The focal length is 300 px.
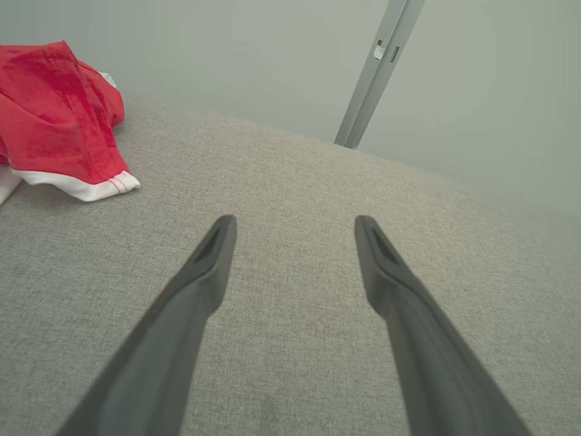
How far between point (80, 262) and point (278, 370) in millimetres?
143

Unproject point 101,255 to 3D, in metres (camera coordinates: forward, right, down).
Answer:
(0.195, -0.127, 0.025)

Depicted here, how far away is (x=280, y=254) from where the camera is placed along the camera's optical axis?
238 millimetres

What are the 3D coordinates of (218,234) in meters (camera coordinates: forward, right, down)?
(0.093, -0.023, 0.005)

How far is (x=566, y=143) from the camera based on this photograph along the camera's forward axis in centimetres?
79.3

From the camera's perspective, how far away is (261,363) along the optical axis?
17.7 centimetres

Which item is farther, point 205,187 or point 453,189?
point 453,189

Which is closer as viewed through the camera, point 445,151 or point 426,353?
point 426,353

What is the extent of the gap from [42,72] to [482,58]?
0.821m

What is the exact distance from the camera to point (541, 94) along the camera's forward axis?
0.713m

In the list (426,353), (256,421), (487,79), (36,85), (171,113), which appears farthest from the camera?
(487,79)

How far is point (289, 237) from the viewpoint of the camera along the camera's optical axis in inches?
10.00

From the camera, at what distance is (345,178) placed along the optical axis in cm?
36.2

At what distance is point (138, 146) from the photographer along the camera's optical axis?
296 millimetres

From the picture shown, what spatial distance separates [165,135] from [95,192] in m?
0.125

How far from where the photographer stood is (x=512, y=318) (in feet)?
0.841

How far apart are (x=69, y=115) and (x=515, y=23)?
0.851 metres
